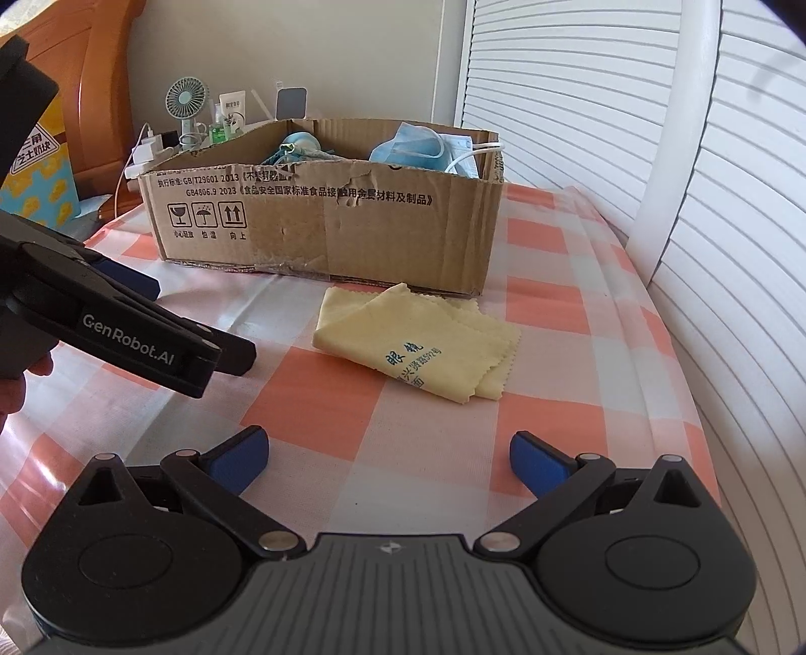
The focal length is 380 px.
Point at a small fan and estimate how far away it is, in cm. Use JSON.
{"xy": [189, 94], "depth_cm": 60.4}
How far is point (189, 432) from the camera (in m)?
0.15
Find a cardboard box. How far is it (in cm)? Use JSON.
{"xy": [356, 219], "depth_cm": 20.8}
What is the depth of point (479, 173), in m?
0.29
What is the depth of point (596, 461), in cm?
8.4
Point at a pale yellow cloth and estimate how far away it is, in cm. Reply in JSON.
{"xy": [434, 344], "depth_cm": 19.5}
